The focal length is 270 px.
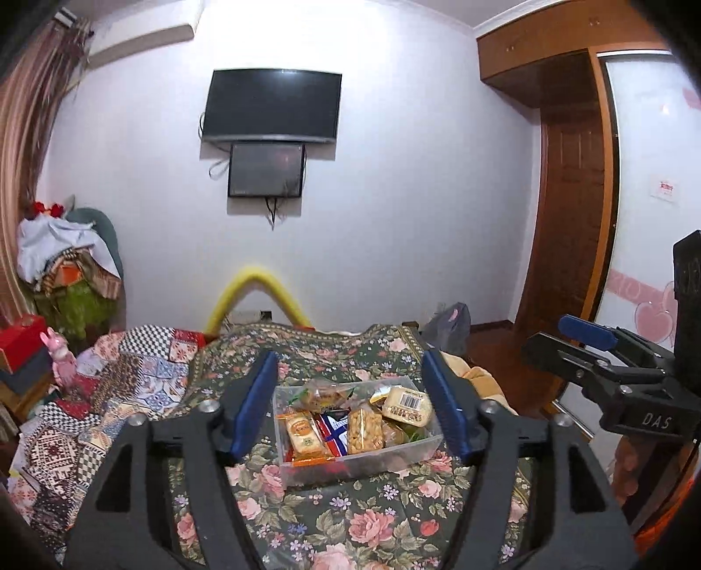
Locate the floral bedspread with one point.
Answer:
(350, 526)

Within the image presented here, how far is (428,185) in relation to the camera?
1580 mm

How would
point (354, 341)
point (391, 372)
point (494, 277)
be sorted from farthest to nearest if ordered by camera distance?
point (494, 277), point (354, 341), point (391, 372)

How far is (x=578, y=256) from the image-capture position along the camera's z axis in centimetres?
144.0

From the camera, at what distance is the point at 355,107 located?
1.31 metres

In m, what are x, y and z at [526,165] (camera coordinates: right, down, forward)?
(1.466, -0.983, 1.743)

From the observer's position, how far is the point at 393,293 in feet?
5.76

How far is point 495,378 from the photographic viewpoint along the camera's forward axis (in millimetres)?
1506

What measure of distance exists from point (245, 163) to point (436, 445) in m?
1.38

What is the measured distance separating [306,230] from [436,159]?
944mm

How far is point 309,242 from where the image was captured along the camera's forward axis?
1498mm

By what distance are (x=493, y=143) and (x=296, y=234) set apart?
5.149 feet

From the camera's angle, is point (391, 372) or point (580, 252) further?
point (580, 252)

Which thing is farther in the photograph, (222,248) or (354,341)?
(222,248)

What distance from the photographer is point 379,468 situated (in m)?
0.33

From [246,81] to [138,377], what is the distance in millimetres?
1447

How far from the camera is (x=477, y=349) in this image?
1.86m

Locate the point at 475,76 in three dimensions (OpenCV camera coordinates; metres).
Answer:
(0.922, -1.532, 1.401)
